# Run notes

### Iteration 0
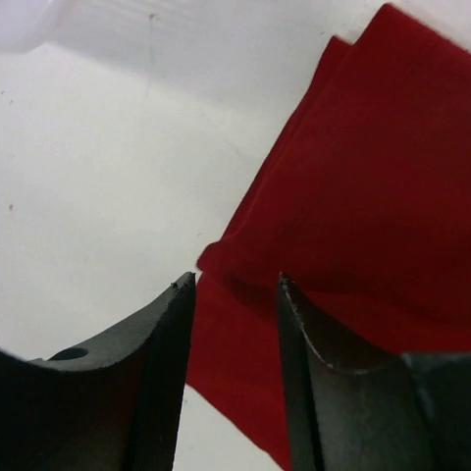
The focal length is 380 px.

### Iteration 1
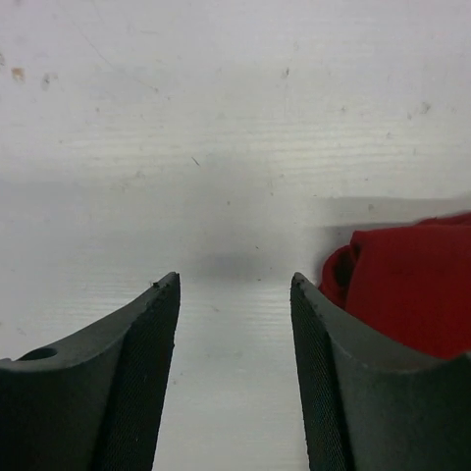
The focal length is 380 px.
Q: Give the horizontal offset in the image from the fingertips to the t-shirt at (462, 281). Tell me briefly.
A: Looks like 10.8cm to the right.
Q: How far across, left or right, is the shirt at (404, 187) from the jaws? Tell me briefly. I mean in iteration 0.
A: Around 6.9cm to the right.
